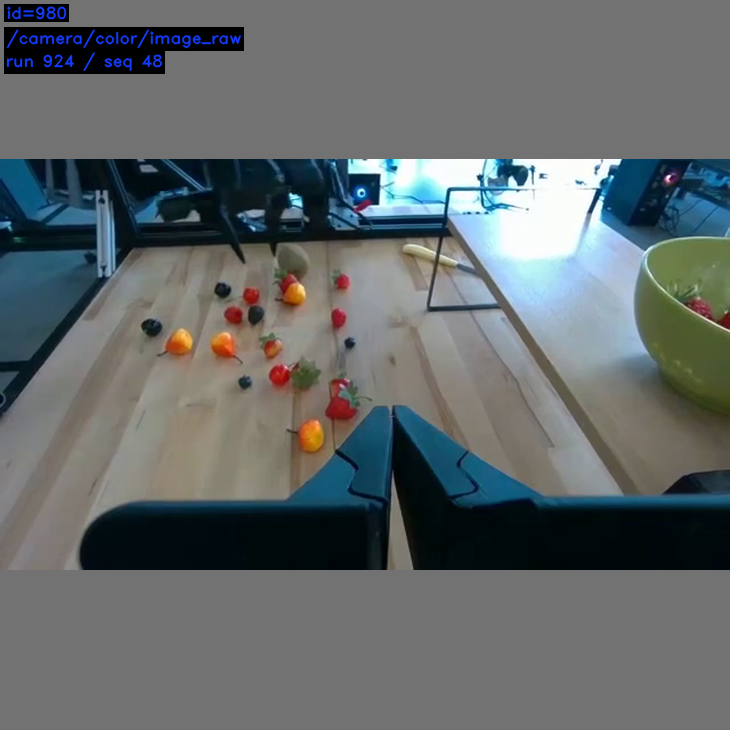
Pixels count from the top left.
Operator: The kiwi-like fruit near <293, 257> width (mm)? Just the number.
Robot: 59
